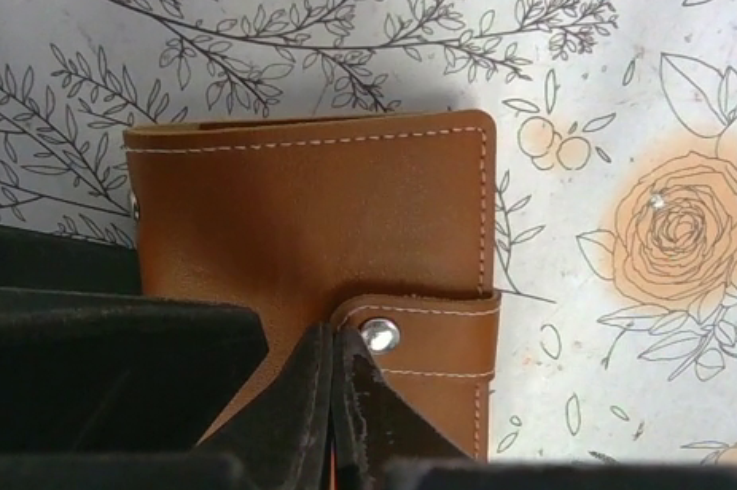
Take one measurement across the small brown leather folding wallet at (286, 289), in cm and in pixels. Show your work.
True size ≈ 7.4 cm
Edge pixels: (145, 293), (490, 284)
Size in pixels = sqrt((490 - 145)^2 + (293 - 284)^2) = 345 px
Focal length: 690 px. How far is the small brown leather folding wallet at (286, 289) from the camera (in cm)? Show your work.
Depth = focal length * true size / size in pixels = 690 * 7.4 / 345 = 14.8 cm
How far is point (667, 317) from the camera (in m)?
0.18
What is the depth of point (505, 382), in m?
0.18
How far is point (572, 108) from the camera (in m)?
0.16
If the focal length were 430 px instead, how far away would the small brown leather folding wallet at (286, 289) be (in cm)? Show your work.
Depth = focal length * true size / size in pixels = 430 * 7.4 / 345 = 9.2 cm
